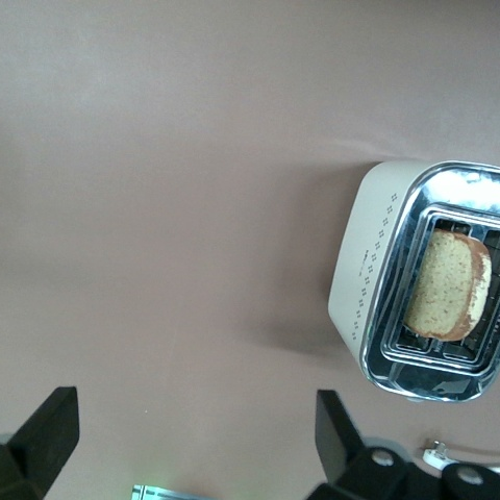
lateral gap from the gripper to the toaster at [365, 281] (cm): right 16.6
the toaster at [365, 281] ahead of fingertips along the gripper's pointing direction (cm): 28.2
